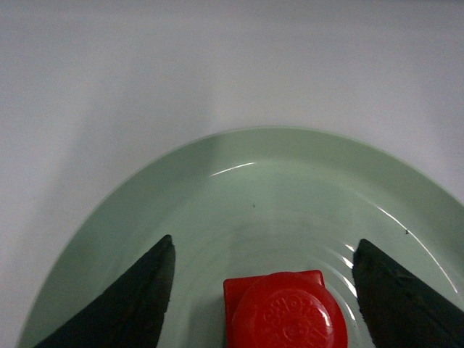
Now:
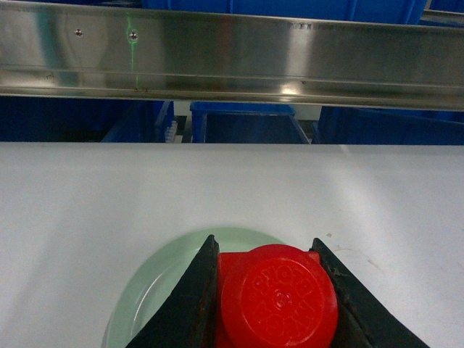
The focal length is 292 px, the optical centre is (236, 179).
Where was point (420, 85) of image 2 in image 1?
out of view
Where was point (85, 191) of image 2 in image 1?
[47, 42]
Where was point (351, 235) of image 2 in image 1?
out of view
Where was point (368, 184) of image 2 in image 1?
out of view
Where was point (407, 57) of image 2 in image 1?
out of view
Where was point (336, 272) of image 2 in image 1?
on the gripper
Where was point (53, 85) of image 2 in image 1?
out of view
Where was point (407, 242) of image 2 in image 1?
out of view
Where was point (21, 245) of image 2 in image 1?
out of view
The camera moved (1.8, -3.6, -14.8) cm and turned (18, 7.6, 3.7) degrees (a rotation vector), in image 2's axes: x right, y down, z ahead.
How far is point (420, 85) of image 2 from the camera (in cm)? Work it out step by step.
Match in image 1: out of view, so can't triangulate
Depth by eye ≈ 36.9 cm
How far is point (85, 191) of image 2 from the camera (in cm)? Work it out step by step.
Match in image 1: (47, 42)
Lens distortion: small
With the camera's turn undone = (47, 42) rotated by (-18, -7.6, -3.7) degrees = (1, 148)
Shift in x = 1 − 85 = -84 px
Pixels from centre = 1 − 236 = -235 px
Depth = (focal length × move right − pixels from centre × move ahead) / shift = (292 × 1.8 − (-235) × (-14.8)) / (-84) = (525.6 − 3478) / (-84) = -2952.4 / (-84) = 35.1 cm
